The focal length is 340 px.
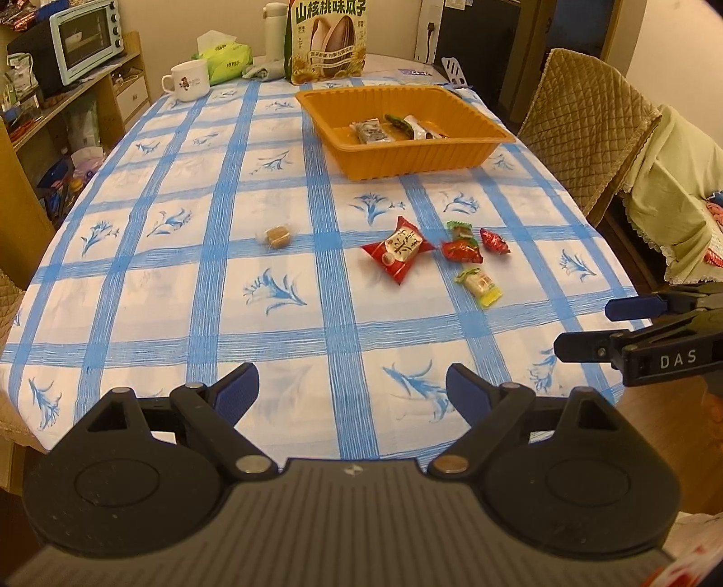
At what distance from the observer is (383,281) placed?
0.317 m

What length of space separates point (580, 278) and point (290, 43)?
683mm

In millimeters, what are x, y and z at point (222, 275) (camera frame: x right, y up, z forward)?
(-126, 10, 310)

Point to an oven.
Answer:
[86, 38]

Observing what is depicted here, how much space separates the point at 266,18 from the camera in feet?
2.205

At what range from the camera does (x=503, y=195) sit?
1.402ft

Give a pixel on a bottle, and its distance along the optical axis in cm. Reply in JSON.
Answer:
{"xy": [275, 30], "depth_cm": 68.4}

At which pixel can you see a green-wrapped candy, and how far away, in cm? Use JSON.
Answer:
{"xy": [460, 230], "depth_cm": 35.0}

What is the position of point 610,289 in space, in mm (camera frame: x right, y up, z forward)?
(325, -4, 334)

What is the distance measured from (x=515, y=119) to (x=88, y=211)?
3233 millimetres

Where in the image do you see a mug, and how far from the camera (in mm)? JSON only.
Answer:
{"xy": [187, 81], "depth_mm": 560}

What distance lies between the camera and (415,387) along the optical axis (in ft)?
0.832

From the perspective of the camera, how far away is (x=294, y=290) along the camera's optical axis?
1.000 feet

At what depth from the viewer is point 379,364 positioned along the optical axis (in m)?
0.265

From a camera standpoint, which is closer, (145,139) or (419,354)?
(419,354)

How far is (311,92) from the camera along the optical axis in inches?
18.14

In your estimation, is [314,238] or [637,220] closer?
[314,238]

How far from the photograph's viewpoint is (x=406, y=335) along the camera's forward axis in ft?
0.927

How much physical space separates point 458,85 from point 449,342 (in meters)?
0.627

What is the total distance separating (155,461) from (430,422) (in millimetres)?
219

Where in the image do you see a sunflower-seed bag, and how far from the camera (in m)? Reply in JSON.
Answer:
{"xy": [326, 40], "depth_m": 0.595}

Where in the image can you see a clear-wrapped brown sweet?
[277,236]

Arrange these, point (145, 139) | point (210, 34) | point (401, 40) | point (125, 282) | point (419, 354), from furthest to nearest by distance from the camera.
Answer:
point (401, 40)
point (210, 34)
point (145, 139)
point (125, 282)
point (419, 354)
